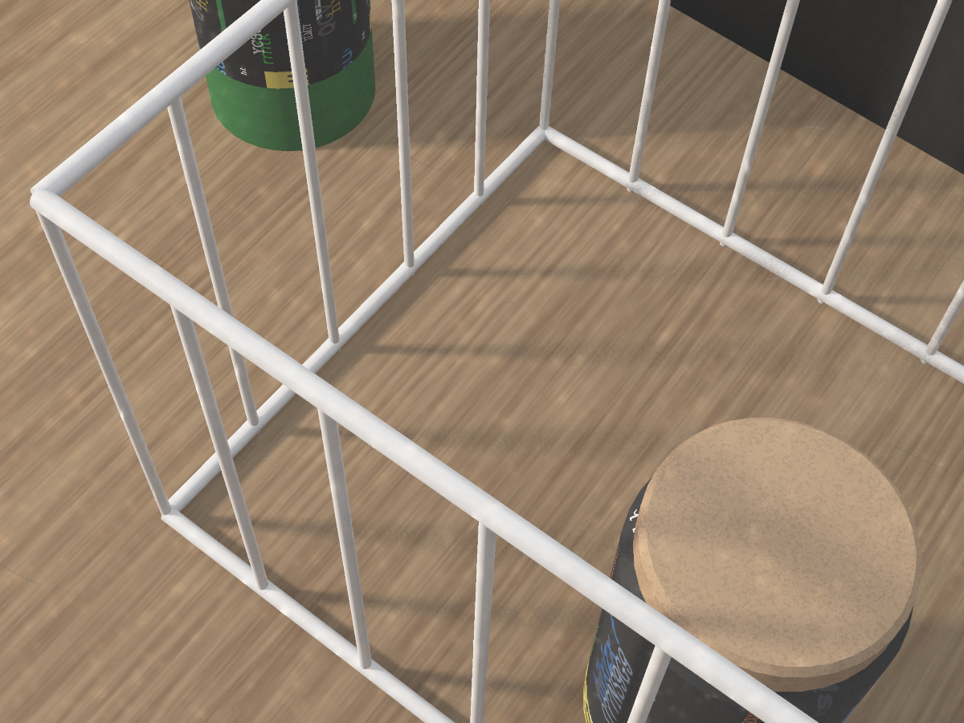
### For the point at (x=872, y=453) and the jar at (x=761, y=573), how much farther from the camera is the first? I need it in mm. Roughly is fine.
181 mm

### For the point at (x=542, y=59) and the point at (x=838, y=511), how much farther from the camera is the first? I need it in mm. Roughly is fine.
280 mm

### For the point at (x=166, y=11) and the point at (x=493, y=669), how much farther from the camera is the first? I need it in mm. Roughly is fine.
169 mm

### Where along the depth axis is the point at (x=259, y=141), counting from the camera? I need it in mm. Roughly is fine.
604 mm

